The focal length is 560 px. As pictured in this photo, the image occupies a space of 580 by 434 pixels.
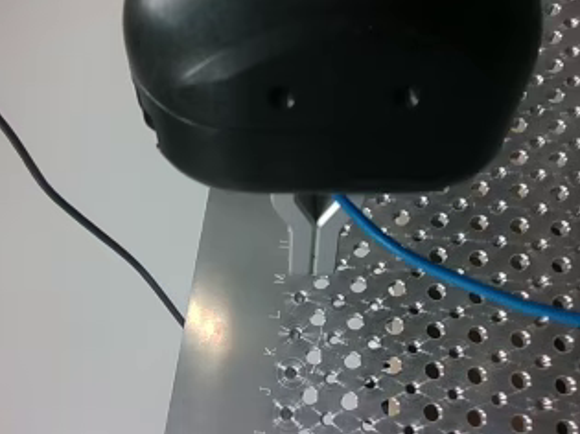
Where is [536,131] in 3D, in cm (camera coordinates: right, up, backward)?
(13.7, 4.7, -31.8)

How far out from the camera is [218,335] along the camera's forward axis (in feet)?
0.985

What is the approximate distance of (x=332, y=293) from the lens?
0.986 ft

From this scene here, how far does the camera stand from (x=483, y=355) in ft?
0.917

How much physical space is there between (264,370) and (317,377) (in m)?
0.028

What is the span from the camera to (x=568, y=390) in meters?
0.271

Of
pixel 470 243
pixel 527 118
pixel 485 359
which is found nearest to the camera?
pixel 485 359

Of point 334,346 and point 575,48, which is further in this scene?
point 575,48

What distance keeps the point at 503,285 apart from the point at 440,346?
0.045 metres

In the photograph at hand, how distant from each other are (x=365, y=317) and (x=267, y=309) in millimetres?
52

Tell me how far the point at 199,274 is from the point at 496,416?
0.168m

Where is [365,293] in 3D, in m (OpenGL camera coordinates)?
(0.040, -0.041, -0.298)

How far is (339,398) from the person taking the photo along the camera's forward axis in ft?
0.921

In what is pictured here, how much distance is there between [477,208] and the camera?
0.307 metres

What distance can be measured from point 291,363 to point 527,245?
0.137 meters

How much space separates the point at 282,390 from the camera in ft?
0.937

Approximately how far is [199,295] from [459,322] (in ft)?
0.455

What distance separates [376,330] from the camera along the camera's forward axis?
0.952 ft

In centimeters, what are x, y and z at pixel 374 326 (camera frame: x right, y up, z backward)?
(4.4, -5.7, -29.1)

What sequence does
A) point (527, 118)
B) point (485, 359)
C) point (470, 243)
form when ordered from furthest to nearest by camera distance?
point (527, 118)
point (470, 243)
point (485, 359)

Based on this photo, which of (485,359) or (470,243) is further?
(470,243)

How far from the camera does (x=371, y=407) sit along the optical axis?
0.910 feet
